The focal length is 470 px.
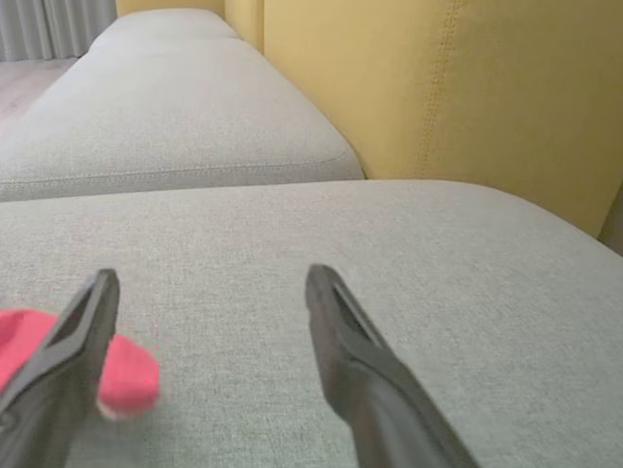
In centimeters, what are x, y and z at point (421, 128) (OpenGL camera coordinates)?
(12.8, 12.6, -60.5)

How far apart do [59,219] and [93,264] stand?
0.09 metres

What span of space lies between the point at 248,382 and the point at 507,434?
0.12 meters

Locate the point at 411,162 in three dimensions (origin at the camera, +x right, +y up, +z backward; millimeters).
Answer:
(122, 89, -630)

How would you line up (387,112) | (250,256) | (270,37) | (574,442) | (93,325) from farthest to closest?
(270,37)
(387,112)
(250,256)
(574,442)
(93,325)

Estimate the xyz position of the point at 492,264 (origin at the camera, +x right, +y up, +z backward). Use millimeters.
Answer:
(121, -21, -352)

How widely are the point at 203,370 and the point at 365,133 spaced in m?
0.53

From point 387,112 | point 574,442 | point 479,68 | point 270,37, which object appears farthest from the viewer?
point 270,37

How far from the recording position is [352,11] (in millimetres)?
737

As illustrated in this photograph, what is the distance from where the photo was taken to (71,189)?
545 millimetres

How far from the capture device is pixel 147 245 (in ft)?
1.06

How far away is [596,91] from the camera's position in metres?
0.60

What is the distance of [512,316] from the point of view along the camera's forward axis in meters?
0.30

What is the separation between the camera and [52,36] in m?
3.19

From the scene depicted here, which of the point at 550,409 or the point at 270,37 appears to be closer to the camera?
the point at 550,409

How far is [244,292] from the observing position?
0.29 m

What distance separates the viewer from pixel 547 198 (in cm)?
66.3

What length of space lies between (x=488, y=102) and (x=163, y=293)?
17.93 inches

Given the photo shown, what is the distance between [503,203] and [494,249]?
11.8 cm

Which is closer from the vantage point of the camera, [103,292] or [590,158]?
[103,292]

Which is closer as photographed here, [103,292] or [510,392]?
[103,292]

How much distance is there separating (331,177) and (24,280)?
44.2 centimetres

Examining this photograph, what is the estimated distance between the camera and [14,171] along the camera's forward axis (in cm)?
53.9
